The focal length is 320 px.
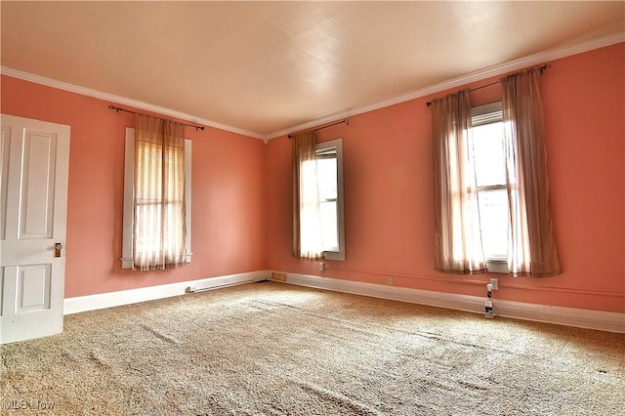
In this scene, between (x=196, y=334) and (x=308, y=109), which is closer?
(x=196, y=334)

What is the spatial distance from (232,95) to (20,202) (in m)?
2.59

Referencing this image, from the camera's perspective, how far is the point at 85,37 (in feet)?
9.70

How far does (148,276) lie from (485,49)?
16.3 ft

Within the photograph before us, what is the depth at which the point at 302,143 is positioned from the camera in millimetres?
5484

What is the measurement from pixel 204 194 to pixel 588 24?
5.05 meters

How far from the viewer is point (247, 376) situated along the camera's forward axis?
2.20 metres

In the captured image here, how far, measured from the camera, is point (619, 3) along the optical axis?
103 inches

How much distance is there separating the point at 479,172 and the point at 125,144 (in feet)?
14.9

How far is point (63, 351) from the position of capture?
2.68m

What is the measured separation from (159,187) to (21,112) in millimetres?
1636

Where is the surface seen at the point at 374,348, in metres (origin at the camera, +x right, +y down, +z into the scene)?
(0.52, 1.16, 2.69)

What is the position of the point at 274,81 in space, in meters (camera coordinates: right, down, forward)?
(-0.46, -1.55, 3.96)

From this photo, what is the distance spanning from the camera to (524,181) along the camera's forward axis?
3361 millimetres

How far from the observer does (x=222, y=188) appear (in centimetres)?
554

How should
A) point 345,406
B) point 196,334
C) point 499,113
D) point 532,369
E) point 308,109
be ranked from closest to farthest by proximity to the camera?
point 345,406 → point 532,369 → point 196,334 → point 499,113 → point 308,109

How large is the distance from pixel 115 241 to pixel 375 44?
3.95 m

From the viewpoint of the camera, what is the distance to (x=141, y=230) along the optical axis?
4355 mm

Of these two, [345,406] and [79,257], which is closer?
[345,406]

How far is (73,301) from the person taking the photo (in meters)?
3.85

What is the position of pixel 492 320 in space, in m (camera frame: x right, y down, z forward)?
(1.89, 1.18, 3.39)

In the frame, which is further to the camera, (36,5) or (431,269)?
(431,269)

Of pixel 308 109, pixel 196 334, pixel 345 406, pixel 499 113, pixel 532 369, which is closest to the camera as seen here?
pixel 345 406
